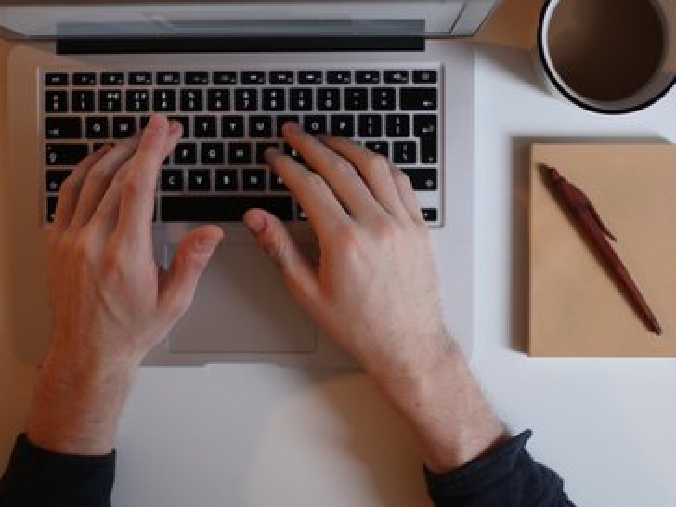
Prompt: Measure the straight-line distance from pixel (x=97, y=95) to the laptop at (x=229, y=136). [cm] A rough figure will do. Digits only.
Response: 9

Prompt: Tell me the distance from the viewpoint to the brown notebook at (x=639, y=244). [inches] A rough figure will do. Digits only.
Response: 24

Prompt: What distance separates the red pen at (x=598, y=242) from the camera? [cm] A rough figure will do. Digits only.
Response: 60

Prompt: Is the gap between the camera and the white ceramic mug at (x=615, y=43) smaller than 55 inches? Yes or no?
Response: yes

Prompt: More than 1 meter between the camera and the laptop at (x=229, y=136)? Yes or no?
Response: no

